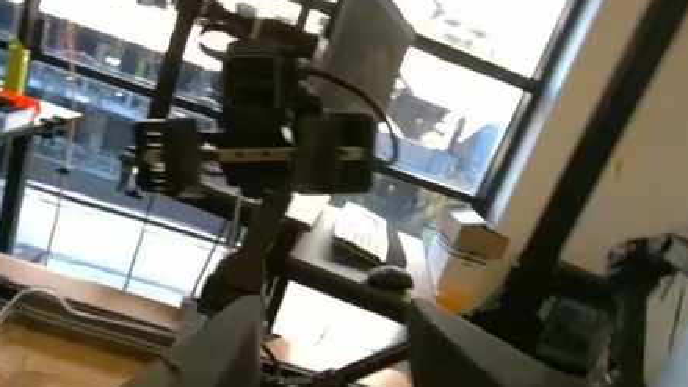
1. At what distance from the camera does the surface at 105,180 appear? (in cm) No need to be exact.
Roughly 322 centimeters
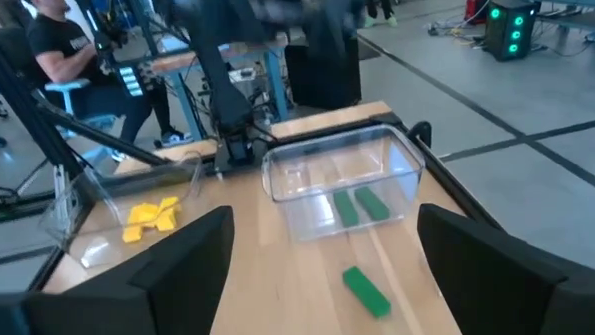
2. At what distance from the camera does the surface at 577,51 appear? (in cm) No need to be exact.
Roughly 286 centimeters
